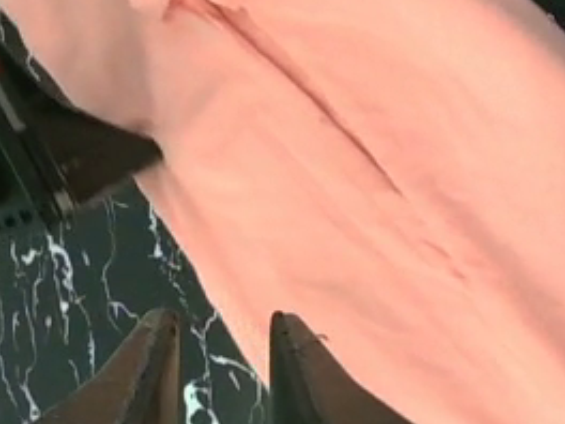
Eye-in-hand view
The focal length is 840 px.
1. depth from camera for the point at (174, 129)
46.3cm
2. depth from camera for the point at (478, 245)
35.1cm
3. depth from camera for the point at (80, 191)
43.0cm
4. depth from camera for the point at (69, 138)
42.8cm
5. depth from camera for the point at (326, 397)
10.2cm
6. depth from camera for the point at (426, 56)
36.6cm
